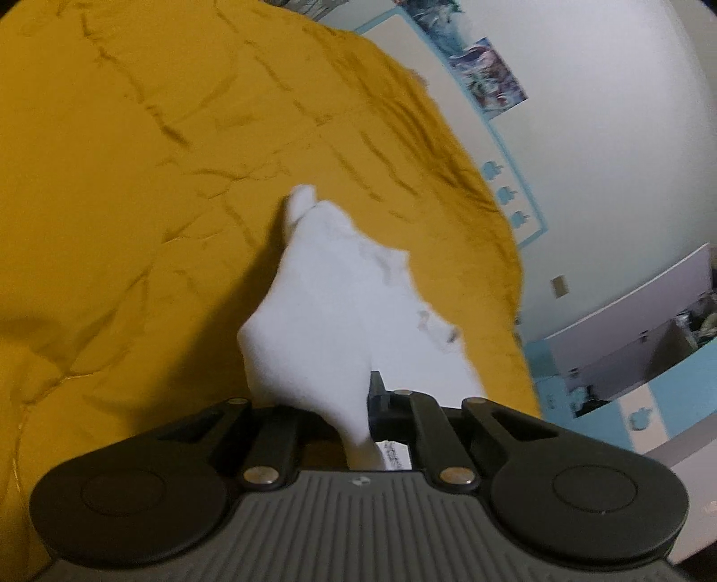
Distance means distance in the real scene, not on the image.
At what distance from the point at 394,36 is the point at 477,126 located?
70.6 centimetres

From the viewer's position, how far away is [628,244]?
1834 mm

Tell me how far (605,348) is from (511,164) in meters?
1.38

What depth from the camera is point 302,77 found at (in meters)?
0.55

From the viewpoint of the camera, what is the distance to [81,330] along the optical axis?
0.10m

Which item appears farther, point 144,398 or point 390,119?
point 390,119

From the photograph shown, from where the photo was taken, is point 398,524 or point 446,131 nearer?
point 398,524

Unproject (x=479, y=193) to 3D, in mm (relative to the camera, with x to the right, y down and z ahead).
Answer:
(592, -538, 1571)

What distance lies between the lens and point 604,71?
1.29m

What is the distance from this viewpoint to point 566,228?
1.91 meters

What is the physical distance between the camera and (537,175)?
5.794 feet

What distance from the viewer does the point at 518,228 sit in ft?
6.35

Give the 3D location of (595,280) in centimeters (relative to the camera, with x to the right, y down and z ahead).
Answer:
(172.7, -14.9, 205.8)

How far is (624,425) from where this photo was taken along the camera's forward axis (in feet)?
4.53

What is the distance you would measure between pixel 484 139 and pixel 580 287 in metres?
1.31

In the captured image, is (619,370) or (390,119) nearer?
(390,119)

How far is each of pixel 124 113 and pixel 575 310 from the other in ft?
9.06
